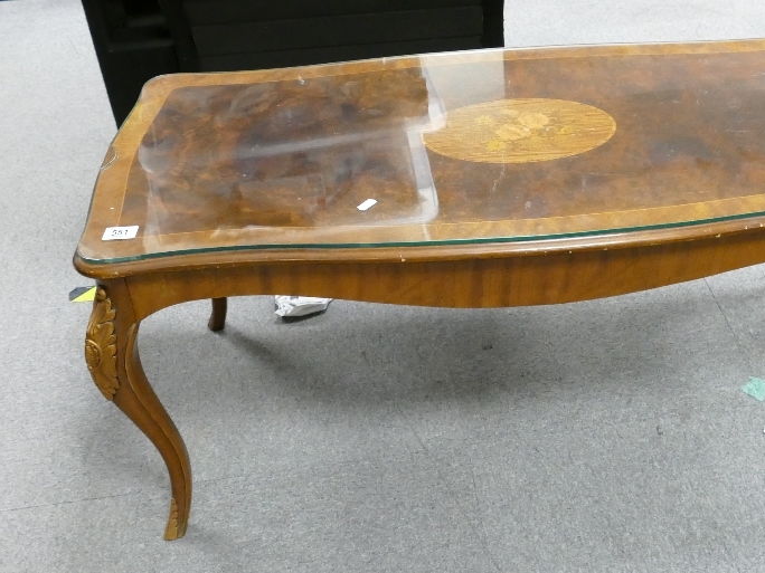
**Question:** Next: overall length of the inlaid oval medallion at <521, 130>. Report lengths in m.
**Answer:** 0.25

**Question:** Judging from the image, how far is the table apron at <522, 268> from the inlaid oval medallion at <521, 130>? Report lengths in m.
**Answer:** 0.25

